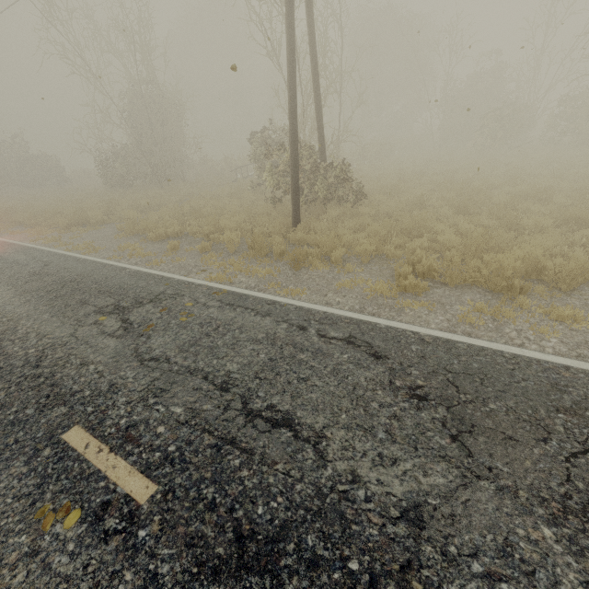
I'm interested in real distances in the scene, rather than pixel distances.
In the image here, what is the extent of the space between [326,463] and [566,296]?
17.7ft

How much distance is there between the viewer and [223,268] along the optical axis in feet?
25.9

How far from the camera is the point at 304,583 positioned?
2066 millimetres

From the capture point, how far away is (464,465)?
8.77 feet

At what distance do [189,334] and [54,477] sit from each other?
2.38m

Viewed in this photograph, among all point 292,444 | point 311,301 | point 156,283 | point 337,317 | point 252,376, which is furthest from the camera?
point 156,283

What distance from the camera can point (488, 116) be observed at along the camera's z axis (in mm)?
19781

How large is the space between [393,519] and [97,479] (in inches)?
109

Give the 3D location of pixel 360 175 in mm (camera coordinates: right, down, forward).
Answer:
(3767, -6823, 16859)

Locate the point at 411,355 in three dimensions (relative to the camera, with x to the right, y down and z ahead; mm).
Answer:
(1611, 840, 4043)

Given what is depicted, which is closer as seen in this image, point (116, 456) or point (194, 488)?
point (194, 488)

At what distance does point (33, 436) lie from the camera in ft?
11.1

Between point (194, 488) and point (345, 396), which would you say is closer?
point (194, 488)

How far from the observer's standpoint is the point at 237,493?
8.63ft

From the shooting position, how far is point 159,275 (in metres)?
7.45

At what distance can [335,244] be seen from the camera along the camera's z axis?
7574 mm

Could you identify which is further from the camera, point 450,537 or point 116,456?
point 116,456

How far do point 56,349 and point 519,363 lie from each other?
691 cm

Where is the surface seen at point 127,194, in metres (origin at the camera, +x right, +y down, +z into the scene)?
(-10.35, -6.19, 18.25)

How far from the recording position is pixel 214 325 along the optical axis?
512cm

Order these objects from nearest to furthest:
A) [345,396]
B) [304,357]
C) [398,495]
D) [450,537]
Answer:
[450,537] < [398,495] < [345,396] < [304,357]

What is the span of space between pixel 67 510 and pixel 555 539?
3.97 meters

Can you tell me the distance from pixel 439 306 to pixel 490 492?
338 cm
